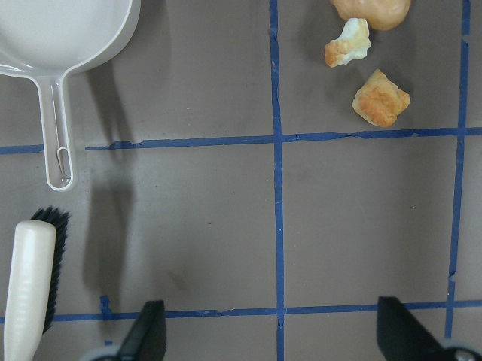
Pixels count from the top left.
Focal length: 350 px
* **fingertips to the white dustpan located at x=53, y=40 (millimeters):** 403
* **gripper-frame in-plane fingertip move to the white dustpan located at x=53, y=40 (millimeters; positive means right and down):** [-233, -192]
